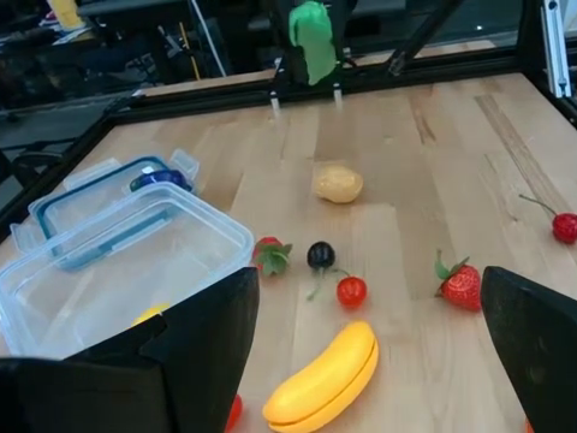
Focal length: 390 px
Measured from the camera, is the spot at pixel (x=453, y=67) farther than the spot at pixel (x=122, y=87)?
No.
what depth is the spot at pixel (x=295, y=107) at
64.5 cm.
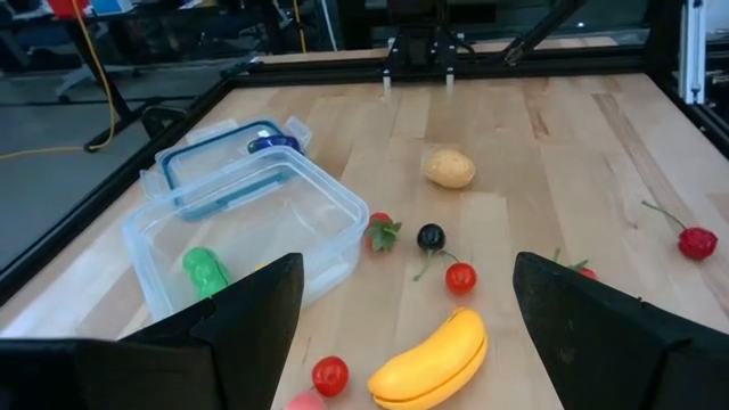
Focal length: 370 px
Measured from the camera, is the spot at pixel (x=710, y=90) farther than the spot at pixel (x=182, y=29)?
No.
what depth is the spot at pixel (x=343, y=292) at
31.8 cm.
